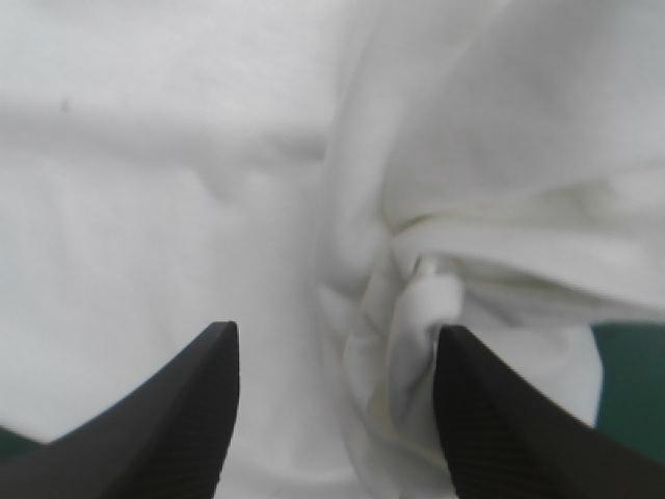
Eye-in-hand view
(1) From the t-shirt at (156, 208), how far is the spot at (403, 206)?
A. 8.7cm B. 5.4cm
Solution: A. 8.7cm
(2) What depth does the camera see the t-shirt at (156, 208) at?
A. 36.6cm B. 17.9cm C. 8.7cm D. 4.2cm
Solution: B. 17.9cm
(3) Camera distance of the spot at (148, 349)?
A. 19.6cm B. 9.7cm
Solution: A. 19.6cm
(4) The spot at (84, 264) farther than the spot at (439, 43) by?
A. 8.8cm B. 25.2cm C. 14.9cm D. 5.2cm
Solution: D. 5.2cm
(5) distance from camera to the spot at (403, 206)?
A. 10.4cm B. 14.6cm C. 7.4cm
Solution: B. 14.6cm
